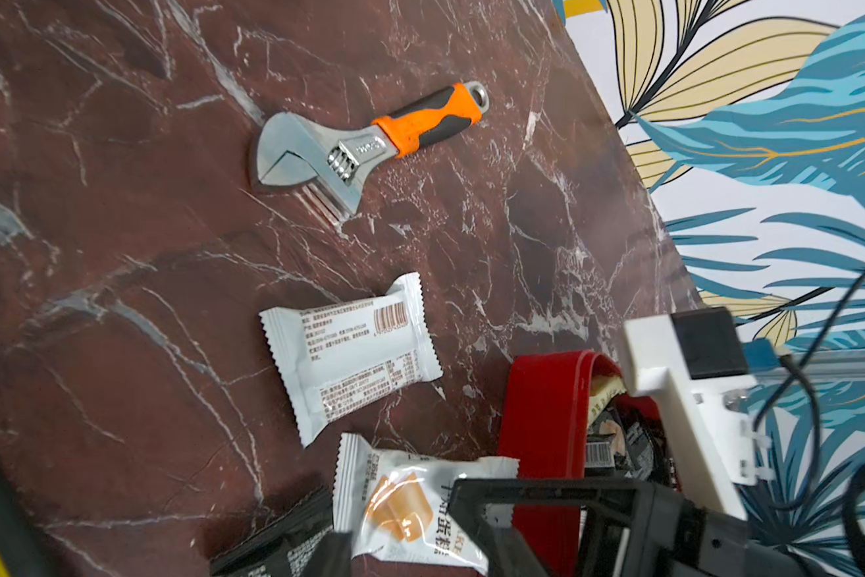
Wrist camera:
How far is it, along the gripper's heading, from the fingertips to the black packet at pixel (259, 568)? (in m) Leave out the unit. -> 0.044
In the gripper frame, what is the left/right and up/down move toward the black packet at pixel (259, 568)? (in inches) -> left 2.4; down 2.9
